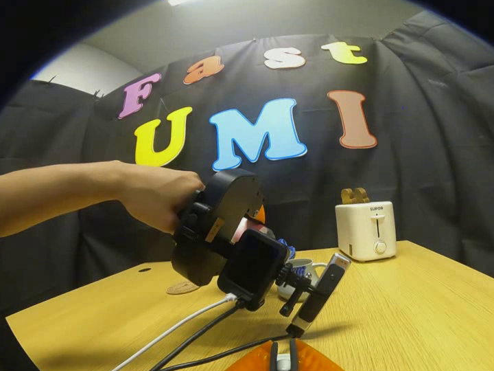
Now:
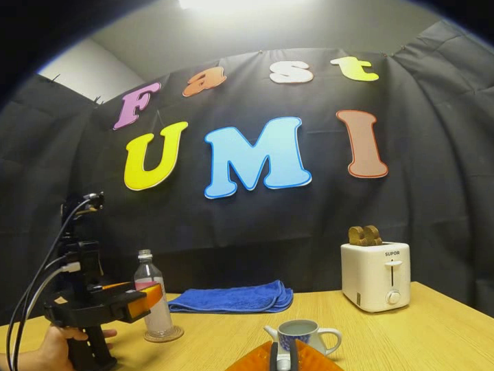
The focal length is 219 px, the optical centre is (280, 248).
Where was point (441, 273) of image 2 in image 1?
[429, 232]
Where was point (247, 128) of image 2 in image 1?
[247, 109]
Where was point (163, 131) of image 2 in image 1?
[169, 116]
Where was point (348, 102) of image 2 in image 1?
[338, 83]
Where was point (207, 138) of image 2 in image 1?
[211, 120]
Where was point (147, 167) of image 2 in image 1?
[156, 148]
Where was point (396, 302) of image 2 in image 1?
[383, 252]
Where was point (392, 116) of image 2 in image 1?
[380, 94]
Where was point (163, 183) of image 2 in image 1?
[173, 161]
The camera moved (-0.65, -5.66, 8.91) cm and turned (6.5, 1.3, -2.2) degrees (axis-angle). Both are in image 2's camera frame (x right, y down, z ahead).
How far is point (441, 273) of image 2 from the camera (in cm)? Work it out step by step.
Same point in image 1: (429, 232)
Lens distortion: too large to triangulate
Estimated depth ≈ 57.4 cm
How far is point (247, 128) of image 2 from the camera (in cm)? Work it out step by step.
Same point in image 1: (247, 109)
Lens distortion: too large to triangulate
Estimated depth ≈ 65.8 cm
